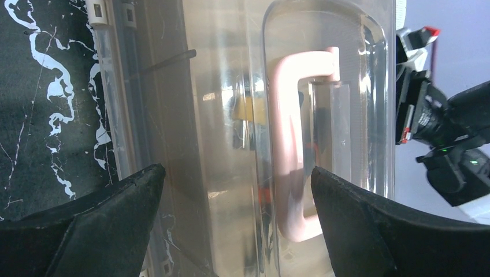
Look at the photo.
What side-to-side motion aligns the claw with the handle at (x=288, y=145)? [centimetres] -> 2.8 to the right
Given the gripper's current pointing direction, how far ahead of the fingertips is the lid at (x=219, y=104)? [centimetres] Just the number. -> 0.8
